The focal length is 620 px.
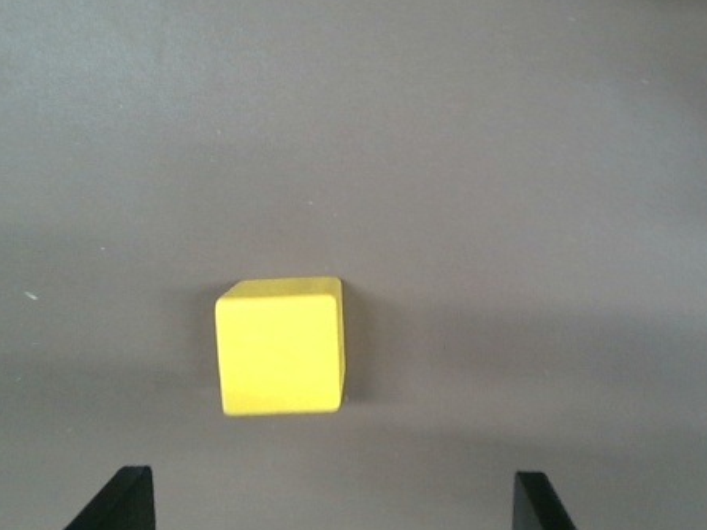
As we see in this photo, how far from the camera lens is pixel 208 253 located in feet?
0.97

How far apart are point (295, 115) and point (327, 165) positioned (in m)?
0.03

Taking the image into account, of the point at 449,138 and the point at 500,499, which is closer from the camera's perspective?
the point at 449,138

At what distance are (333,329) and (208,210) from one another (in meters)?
0.09

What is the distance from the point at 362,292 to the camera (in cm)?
29.5

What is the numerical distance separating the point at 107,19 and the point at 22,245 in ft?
0.37

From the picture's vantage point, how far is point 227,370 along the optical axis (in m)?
0.25

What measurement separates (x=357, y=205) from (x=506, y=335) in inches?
3.77

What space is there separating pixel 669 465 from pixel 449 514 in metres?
0.12

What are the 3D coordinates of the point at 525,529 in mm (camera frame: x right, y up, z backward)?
(38, -58, -134)

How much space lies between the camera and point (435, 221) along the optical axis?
289 millimetres

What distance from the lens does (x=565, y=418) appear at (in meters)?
0.30

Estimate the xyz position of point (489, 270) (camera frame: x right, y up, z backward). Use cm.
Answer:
(6.5, -0.3, -29.2)

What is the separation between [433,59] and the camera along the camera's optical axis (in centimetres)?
27.9

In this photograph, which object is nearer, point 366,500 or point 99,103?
point 99,103

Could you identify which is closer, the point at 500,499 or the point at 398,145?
the point at 398,145

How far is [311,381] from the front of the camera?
9.89 inches

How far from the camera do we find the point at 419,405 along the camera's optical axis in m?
0.30

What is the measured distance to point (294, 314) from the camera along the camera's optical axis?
0.815 feet

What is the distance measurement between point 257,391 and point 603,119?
0.649 feet

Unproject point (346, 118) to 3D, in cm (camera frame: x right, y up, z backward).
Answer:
(-0.3, 6.8, -28.4)
